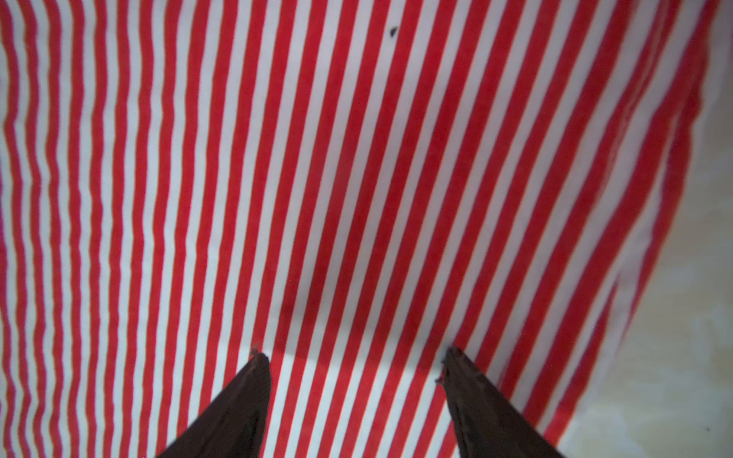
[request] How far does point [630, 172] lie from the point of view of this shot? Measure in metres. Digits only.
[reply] 0.080
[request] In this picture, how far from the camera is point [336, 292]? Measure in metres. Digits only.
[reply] 0.100
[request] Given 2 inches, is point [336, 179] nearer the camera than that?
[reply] Nope.
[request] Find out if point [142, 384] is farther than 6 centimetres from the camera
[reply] Yep.
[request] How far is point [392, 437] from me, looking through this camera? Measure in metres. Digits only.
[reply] 0.108
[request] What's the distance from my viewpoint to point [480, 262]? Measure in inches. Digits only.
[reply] 3.6
